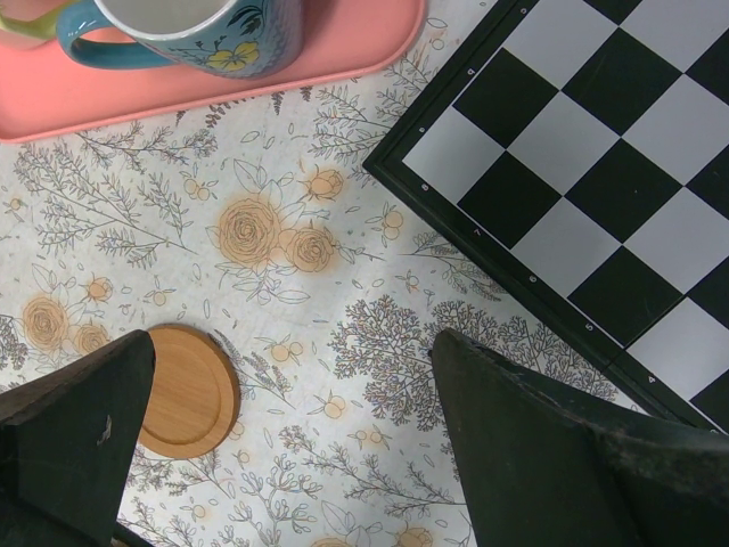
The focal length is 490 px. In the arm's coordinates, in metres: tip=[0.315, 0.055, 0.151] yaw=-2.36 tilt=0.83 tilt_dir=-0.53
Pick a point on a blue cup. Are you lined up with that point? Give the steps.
Blue cup: pixel (235, 39)
Where the gripper would land if lowered vertically: (364, 290)
Offset right in the image: about -0.041 m
Offset up in the image: about 0.114 m
Image right, in the arm's axes = (cos(yaw), sin(yaw)) = (cos(-2.36), sin(-2.36)) = (-0.710, -0.704)
Image up, in the arm's axes = (-sin(yaw), cos(yaw)) = (0.704, -0.710)
Move = offset right * image right + offset up * image up = -0.041 * (-0.710, -0.704) + 0.114 * (0.704, -0.710) = (0.109, -0.052) m
Goal = tip + move = (0.315, 0.055) + (0.109, -0.052) = (0.424, 0.003) m
Length of the move = sqrt(0.109^2 + (-0.052)^2) = 0.121 m
Lined up (within 0.02 m)? 0.121 >= 0.02, so no
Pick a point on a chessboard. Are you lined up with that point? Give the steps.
Chessboard: pixel (576, 150)
Where the gripper would land if lowered vertically: (364, 290)
Offset right in the image: about 0.106 m
Offset up in the image: about 0.071 m
Image right, in the arm's axes = (cos(yaw), sin(yaw)) = (cos(-2.36), sin(-2.36)) = (-0.710, -0.704)
Image up, in the arm's axes = (-sin(yaw), cos(yaw)) = (0.704, -0.710)
Move = offset right * image right + offset up * image up = 0.106 * (-0.710, -0.704) + 0.071 * (0.704, -0.710) = (-0.025, -0.125) m
Goal = tip + move = (0.315, 0.055) + (-0.025, -0.125) = (0.290, -0.070) m
Length of the move = sqrt((-0.025)^2 + (-0.125)^2) = 0.127 m
Lined up (within 0.02 m)? 0.127 >= 0.02, so no
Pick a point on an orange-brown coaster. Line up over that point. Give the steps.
Orange-brown coaster: pixel (195, 396)
Where the gripper would land if lowered vertically: (364, 290)
Offset right in the image: about -0.109 m
Offset up in the image: about -0.070 m
Image right, in the arm's axes = (cos(yaw), sin(yaw)) = (cos(-2.36), sin(-2.36)) = (-0.710, -0.704)
Image up, in the arm's axes = (-sin(yaw), cos(yaw)) = (0.704, -0.710)
Move = offset right * image right + offset up * image up = -0.109 * (-0.710, -0.704) + (-0.070) * (0.704, -0.710) = (0.028, 0.126) m
Goal = tip + move = (0.315, 0.055) + (0.028, 0.126) = (0.343, 0.181) m
Length of the move = sqrt(0.028^2 + 0.126^2) = 0.129 m
Already lined up (within 0.02 m)? 0.129 >= 0.02, so no
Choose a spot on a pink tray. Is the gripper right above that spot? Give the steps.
Pink tray: pixel (40, 97)
Where the gripper would land if lowered vertically: (364, 290)
Offset right in the image: about -0.222 m
Offset up in the image: about 0.130 m
Image right, in the arm's axes = (cos(yaw), sin(yaw)) = (cos(-2.36), sin(-2.36)) = (-0.710, -0.704)
Image up, in the arm's axes = (-sin(yaw), cos(yaw)) = (0.704, -0.710)
Move = offset right * image right + offset up * image up = -0.222 * (-0.710, -0.704) + 0.130 * (0.704, -0.710) = (0.249, 0.064) m
Goal = tip + move = (0.315, 0.055) + (0.249, 0.064) = (0.564, 0.119) m
Length of the move = sqrt(0.249^2 + 0.064^2) = 0.257 m
Lined up (within 0.02 m)? 0.257 >= 0.02, so no
